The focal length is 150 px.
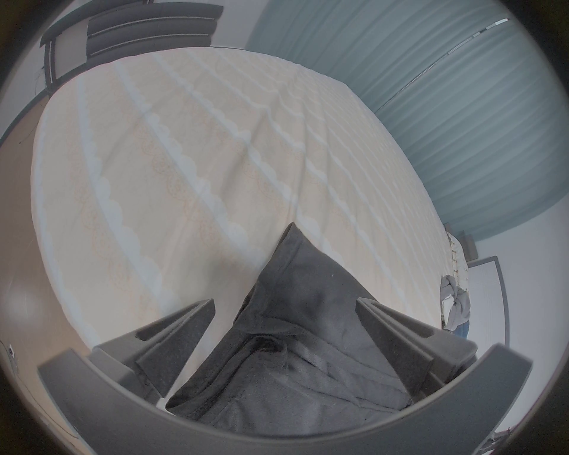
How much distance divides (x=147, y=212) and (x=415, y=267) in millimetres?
507

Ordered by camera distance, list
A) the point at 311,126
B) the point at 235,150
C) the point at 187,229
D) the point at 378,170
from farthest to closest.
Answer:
the point at 378,170 → the point at 311,126 → the point at 235,150 → the point at 187,229

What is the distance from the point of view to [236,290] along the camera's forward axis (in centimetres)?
11.7

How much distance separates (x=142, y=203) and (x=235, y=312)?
4.59 inches

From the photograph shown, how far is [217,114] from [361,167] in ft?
0.98

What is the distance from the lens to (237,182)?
0.15 m

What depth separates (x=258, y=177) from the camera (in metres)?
0.16

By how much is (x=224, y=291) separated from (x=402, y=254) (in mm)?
355

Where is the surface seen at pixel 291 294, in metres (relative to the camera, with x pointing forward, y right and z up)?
(0.135, 0.007, -0.061)

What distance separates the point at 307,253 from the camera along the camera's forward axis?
0.509 ft

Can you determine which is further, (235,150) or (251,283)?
(235,150)

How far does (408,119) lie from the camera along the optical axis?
86.4 centimetres

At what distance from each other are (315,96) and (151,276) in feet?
1.72

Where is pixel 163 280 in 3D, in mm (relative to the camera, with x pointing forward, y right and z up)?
(92, -88, -39)

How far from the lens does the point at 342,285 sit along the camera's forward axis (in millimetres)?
160

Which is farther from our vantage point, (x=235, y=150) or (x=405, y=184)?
(x=405, y=184)

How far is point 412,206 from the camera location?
44.5 cm

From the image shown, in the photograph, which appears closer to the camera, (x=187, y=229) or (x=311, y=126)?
(x=187, y=229)

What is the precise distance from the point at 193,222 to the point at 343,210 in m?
0.19

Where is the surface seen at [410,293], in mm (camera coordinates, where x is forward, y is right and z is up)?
(264, 283, -146)

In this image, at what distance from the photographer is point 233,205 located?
5.47 inches

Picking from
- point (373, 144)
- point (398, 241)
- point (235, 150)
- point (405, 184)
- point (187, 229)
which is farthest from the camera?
point (405, 184)

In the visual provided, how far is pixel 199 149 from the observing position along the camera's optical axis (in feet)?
0.45
